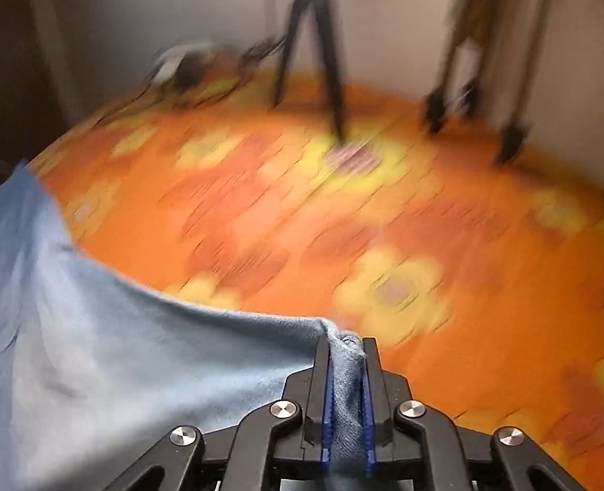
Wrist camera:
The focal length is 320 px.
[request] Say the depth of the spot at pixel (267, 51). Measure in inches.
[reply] 17.8 in
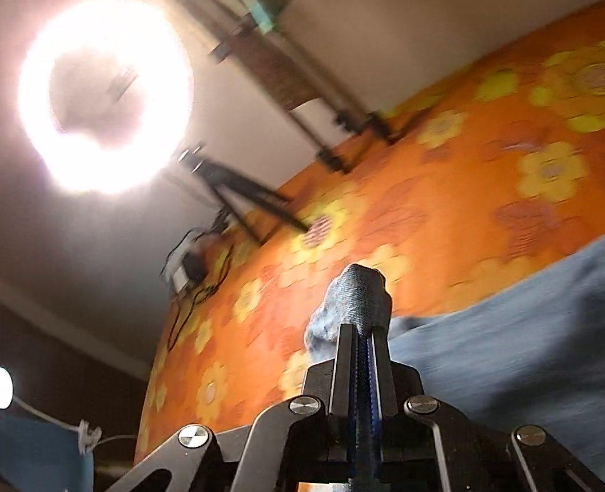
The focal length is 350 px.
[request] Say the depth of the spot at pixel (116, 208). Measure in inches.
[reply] 28.5 in
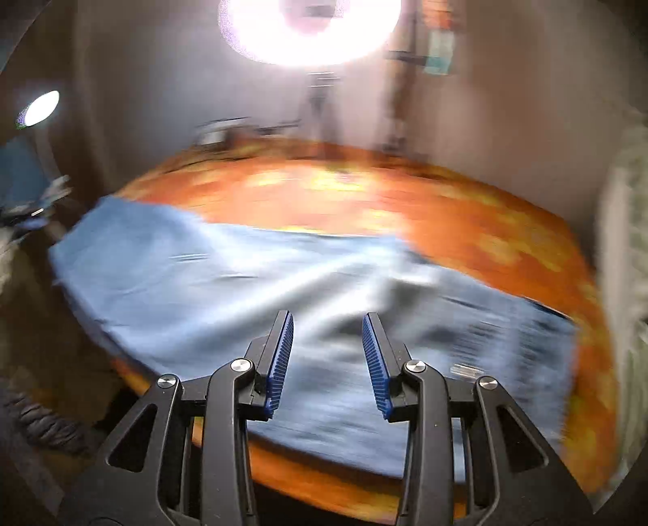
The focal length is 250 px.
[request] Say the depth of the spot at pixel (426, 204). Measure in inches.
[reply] 16.5 in
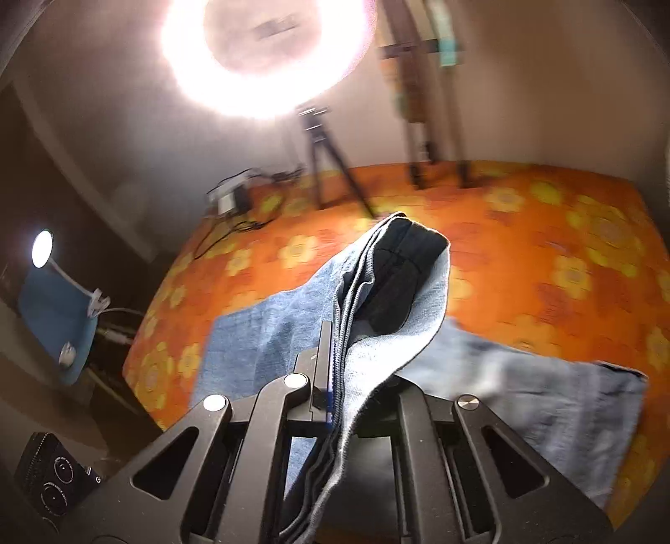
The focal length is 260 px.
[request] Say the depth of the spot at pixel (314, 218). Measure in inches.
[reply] 19.5 in
